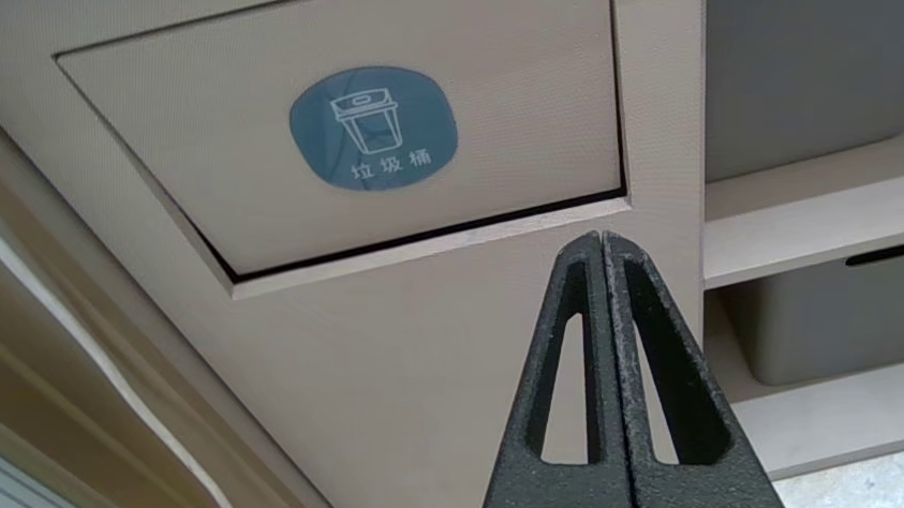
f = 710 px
Q1. Tell me how wide the round blue sticker is. I need it in metres.
A1. 0.101

Q2. Give me the range from the camera to the round blue sticker. I need it in metres.
A2. 0.452

